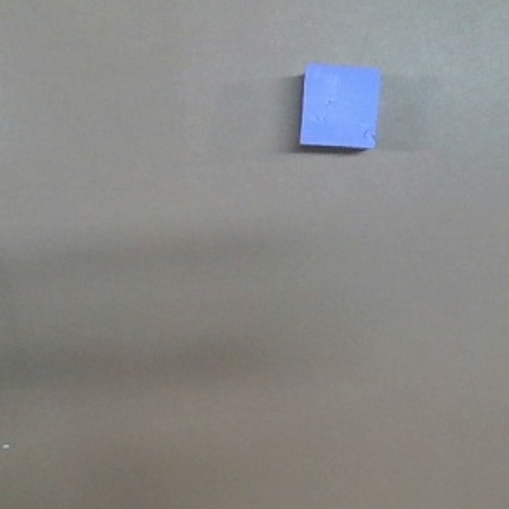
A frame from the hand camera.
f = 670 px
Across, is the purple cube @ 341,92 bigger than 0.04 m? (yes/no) yes
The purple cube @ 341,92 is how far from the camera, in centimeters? Close to 52.9 cm.
